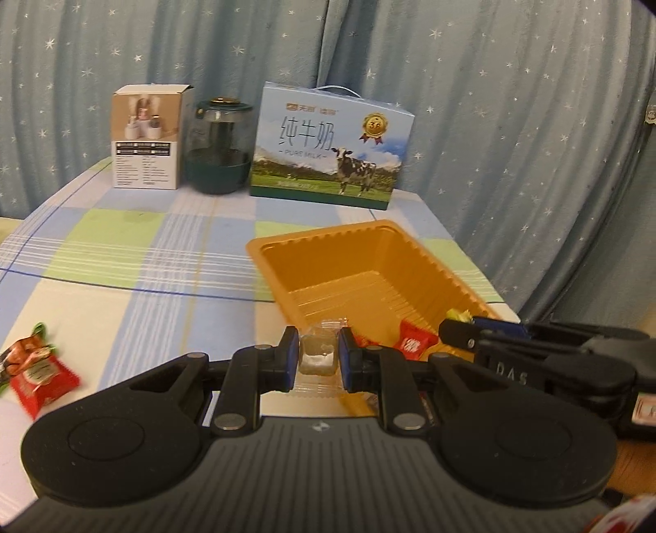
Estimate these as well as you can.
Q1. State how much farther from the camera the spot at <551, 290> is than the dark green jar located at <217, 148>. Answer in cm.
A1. 61.8

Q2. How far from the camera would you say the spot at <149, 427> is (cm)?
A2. 5.2

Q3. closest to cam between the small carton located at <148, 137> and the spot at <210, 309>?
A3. spot at <210, 309>

